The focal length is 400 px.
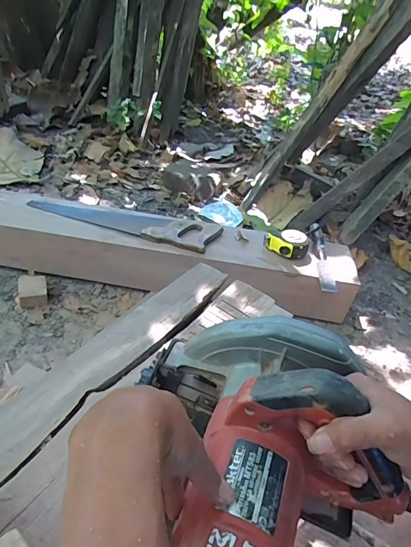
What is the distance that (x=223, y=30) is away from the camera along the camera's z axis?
86.68 inches

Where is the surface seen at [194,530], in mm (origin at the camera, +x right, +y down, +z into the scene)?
(-8, 190, 293)

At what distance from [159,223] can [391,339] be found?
2.201 ft

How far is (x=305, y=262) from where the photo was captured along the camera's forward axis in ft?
3.232

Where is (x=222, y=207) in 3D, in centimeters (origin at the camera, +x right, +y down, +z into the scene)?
(6.1, -23.4, 141.4)

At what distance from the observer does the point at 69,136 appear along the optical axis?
1.848 metres

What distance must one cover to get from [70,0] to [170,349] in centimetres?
235.0

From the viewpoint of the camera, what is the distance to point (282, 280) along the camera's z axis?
97.3 cm

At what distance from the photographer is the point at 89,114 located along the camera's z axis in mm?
2064

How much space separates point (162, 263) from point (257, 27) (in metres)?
1.757

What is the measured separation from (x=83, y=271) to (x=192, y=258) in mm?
302

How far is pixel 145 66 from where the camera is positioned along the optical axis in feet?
6.106

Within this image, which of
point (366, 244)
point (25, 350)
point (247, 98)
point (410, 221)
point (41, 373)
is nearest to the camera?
point (41, 373)

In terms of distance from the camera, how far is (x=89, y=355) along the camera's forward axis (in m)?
0.479

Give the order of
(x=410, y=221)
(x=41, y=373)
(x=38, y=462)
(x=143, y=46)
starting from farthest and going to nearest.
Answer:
(x=143, y=46)
(x=410, y=221)
(x=41, y=373)
(x=38, y=462)

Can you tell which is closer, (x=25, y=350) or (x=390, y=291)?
(x=25, y=350)

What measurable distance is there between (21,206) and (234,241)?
1.895 feet

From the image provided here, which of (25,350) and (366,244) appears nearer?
(25,350)

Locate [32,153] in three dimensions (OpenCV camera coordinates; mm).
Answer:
(-720, -502, 1650)

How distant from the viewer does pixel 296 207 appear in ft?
4.781

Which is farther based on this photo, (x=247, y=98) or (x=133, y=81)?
(x=247, y=98)

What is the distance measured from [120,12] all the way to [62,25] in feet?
1.812

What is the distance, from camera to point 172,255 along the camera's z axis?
97.8 centimetres
